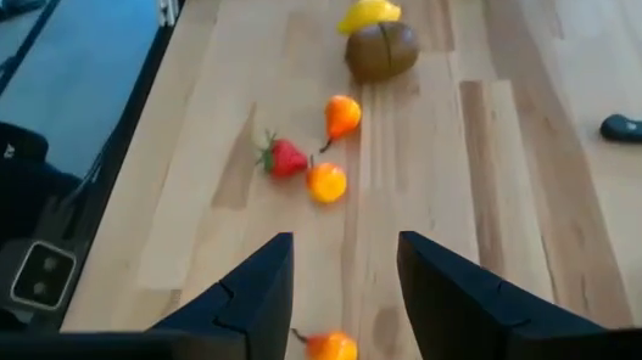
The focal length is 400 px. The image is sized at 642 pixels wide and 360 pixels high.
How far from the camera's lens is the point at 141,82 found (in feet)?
1.399

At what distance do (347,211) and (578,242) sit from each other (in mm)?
165

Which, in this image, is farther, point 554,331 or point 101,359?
point 554,331

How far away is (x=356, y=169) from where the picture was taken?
13.13 inches

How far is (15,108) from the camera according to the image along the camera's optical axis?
57.88 inches

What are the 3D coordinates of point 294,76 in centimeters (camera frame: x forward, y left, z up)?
(39.7, 2.7, 10.5)

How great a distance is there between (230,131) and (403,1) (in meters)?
0.237

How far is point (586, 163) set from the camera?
1.003ft

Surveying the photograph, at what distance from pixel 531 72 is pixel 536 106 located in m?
0.040

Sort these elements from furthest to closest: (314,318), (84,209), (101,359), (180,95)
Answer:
(180,95) > (84,209) > (314,318) > (101,359)

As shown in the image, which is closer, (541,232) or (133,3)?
(541,232)

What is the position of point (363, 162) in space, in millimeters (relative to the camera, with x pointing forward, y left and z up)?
(336, -36, 15)

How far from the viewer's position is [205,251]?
31.7 centimetres

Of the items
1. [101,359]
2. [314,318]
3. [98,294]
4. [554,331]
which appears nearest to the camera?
[101,359]

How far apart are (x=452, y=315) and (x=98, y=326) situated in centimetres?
31.1

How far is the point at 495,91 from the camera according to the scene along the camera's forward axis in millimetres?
351

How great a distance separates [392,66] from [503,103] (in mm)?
102

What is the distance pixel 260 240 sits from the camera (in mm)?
315

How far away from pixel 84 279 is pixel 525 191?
36.0 centimetres

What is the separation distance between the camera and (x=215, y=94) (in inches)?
15.85

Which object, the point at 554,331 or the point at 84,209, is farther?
the point at 84,209

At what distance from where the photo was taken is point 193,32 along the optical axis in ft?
1.501

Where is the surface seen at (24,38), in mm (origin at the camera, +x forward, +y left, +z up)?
(1808, 1395, 669)
